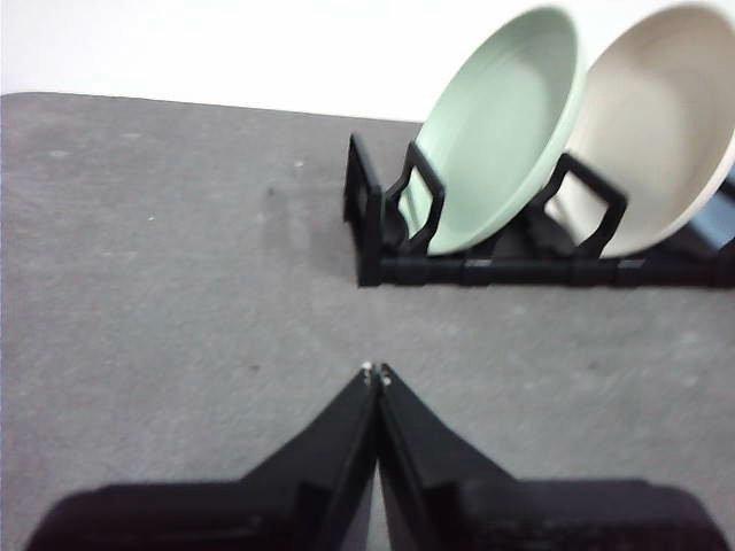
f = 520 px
[request] For my depth test, please say which of the rack near 459,258 and the spot at pixel 660,466 is the farther object.
A) the rack near 459,258 B) the spot at pixel 660,466
[reply] A) the rack near 459,258
[request] For my depth test, please say which of the spot at pixel 708,300 and the spot at pixel 210,340 is the farther object.
A) the spot at pixel 210,340 B) the spot at pixel 708,300
[reply] B) the spot at pixel 708,300
[request] For my depth test, please say which of the spot at pixel 405,245 and the spot at pixel 210,30 is the farther object.
A) the spot at pixel 405,245 B) the spot at pixel 210,30
[reply] B) the spot at pixel 210,30
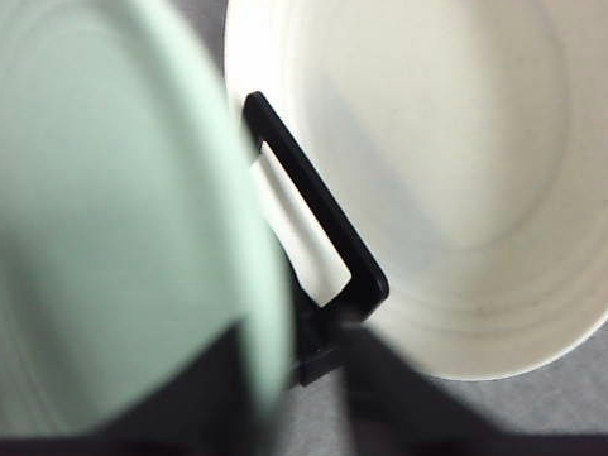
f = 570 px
[request] For my depth test, please say which of the green plate near 76,224 and the white plate near 454,134 is the farther object.
A) the green plate B) the white plate
[reply] B) the white plate
[request] For my depth test, please say which of the spot at pixel 292,91 and the spot at pixel 582,222 is the farther object.
A) the spot at pixel 292,91 B) the spot at pixel 582,222
[reply] A) the spot at pixel 292,91
